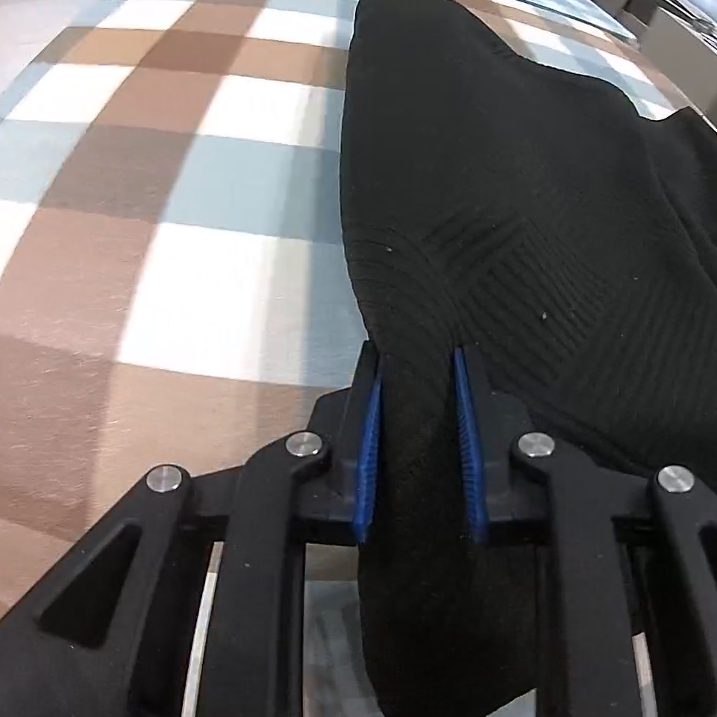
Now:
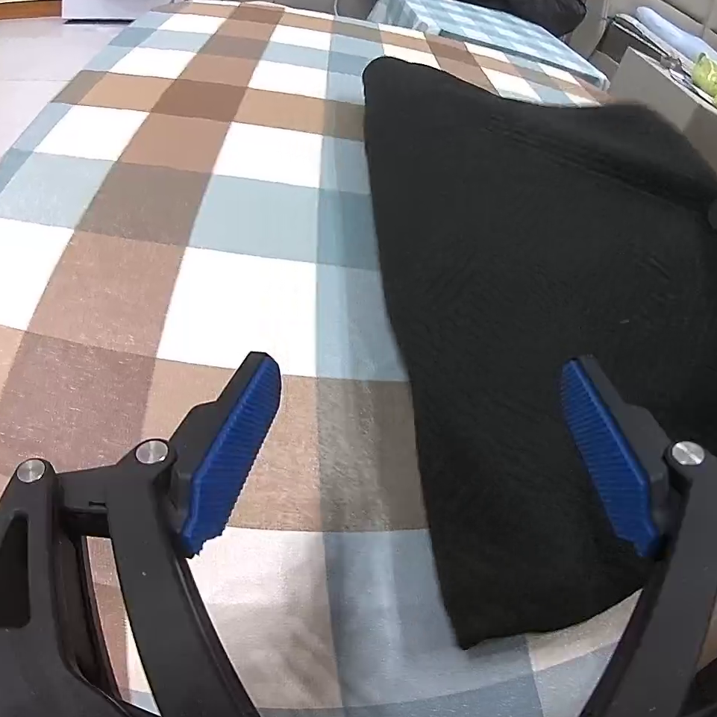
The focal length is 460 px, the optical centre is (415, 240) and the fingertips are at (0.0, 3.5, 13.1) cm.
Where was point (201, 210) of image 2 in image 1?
[179, 178]
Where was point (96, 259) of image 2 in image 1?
[59, 239]
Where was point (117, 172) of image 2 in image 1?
[91, 137]
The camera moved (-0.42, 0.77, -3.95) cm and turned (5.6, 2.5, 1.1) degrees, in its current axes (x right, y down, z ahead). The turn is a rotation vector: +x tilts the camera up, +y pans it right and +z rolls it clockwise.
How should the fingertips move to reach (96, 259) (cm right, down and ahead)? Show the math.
Same point in image 1: (59, 239)
Lens distortion: too large to triangulate
Estimated depth ≈ 18.8 cm
Right of the camera ≈ -15.8 cm
Down from the camera ≈ 0.9 cm
Offset = (right, down, depth) - fingertips = (-15.8, 0.9, 18.8) - (0.0, 3.5, 13.1) = (-15.8, -2.6, 5.7) cm
Is that point where the fingertips would close? no
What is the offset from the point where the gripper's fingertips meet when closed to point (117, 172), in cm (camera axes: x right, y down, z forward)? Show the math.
Same point in image 1: (91, 137)
Lens distortion: too large to triangulate
Estimated depth ≈ 23.7 cm
Right of the camera ≈ -18.3 cm
Down from the camera ≈ -4.1 cm
Offset = (right, down, depth) - fingertips = (-18.3, -4.1, 23.7) - (0.0, 3.5, 13.1) = (-18.3, -7.6, 10.6) cm
Is that point where the fingertips would close? no
